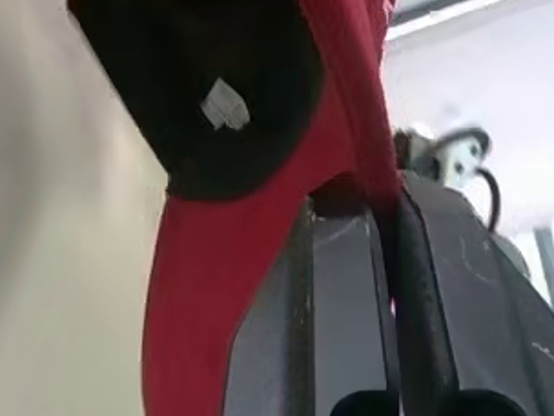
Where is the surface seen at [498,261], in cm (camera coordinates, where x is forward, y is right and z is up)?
(7.3, 2.3, -0.5)

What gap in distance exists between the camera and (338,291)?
0.07 metres

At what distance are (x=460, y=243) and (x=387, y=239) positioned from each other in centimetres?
1.1

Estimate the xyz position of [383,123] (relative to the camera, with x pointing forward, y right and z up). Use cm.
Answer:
(8.5, 1.3, 1.0)

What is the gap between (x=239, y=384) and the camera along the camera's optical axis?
0.217 feet

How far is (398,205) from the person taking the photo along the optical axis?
8.4cm

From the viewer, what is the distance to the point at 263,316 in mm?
71

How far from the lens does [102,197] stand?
346 millimetres

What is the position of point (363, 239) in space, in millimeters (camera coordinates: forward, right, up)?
(76, 9, -3)

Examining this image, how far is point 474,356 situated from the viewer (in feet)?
0.21

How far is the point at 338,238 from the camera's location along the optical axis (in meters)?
0.08

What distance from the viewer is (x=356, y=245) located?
76mm

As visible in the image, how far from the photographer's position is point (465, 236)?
2.98 inches
